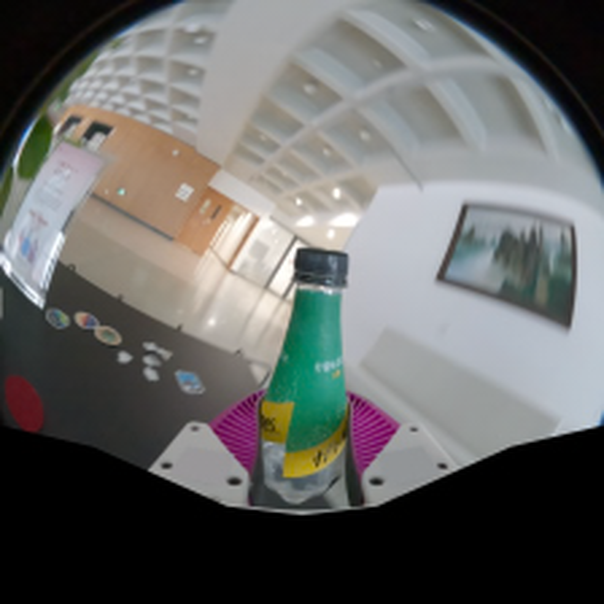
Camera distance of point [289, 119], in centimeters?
332 cm
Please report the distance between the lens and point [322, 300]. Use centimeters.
11 cm
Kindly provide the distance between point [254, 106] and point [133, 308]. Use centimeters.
388 cm
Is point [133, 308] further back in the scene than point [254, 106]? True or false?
false
